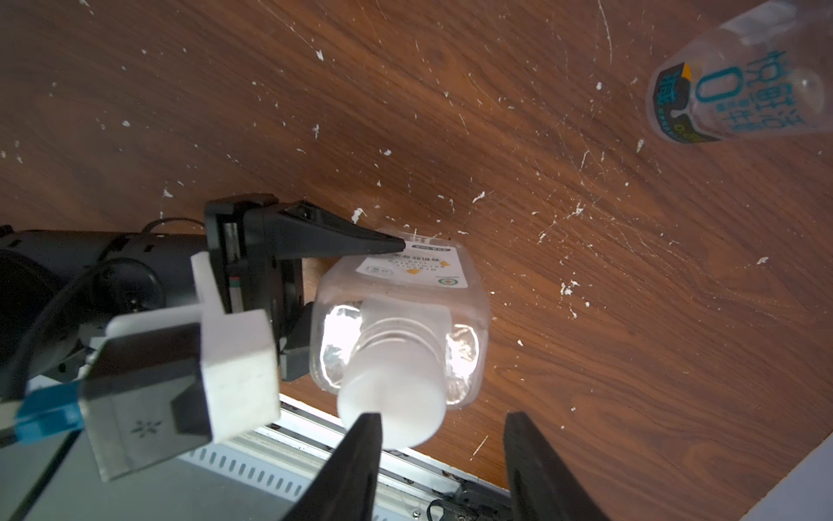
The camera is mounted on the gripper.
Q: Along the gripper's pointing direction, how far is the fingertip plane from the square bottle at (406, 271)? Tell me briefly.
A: Still 8.3 centimetres.
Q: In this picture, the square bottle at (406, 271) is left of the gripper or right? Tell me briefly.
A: Left, as far as I can tell.
